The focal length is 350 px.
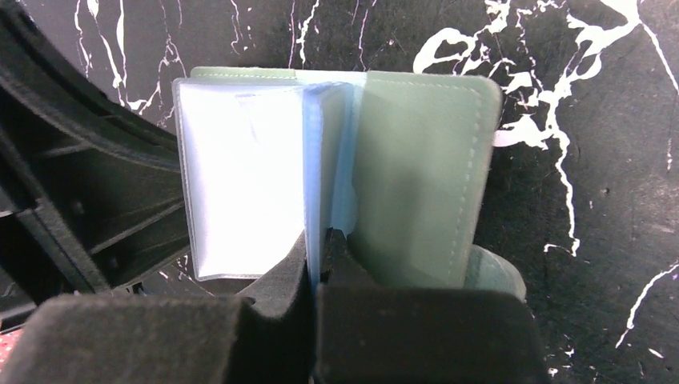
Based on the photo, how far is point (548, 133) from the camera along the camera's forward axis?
11.2 centimetres

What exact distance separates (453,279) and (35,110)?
12.9 centimetres

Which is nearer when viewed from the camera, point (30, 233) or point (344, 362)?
point (344, 362)

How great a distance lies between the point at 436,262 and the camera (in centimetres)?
10.3

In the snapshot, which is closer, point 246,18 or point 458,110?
point 458,110

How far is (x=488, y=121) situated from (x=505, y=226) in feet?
0.193

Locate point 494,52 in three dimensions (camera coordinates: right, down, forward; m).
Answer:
(0.050, -0.046, 0.111)

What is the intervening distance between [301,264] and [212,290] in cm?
19.3

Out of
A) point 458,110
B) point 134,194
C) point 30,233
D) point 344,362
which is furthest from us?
point 134,194

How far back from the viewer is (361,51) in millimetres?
134

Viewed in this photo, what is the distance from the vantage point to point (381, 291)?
0.110ft

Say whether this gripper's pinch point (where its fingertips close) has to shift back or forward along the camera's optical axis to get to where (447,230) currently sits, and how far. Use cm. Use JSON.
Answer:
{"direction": "back", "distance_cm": 5.1}

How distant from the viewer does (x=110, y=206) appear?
13.5cm

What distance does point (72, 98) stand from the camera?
0.367 feet

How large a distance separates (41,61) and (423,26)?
0.417ft

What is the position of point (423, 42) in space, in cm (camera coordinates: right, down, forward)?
(2.9, -5.4, 12.1)

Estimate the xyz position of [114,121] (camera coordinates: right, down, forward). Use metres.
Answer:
(-0.086, -0.029, 0.132)

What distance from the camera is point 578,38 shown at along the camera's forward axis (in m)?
0.099

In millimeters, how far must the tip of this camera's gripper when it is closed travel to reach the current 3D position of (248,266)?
36

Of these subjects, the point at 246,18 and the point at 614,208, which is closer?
the point at 614,208

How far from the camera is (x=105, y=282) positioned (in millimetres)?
131

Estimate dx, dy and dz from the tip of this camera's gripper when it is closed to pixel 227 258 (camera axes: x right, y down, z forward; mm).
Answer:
(-42, 10, 4)

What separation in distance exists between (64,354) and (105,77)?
0.261 metres

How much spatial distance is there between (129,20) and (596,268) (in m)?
0.258

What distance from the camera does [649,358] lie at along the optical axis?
12.1 cm

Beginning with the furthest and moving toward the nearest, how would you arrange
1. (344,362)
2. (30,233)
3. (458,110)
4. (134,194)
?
(134,194) → (30,233) → (458,110) → (344,362)

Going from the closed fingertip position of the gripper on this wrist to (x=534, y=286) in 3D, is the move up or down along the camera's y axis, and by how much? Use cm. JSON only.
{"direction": "down", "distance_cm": 1.8}
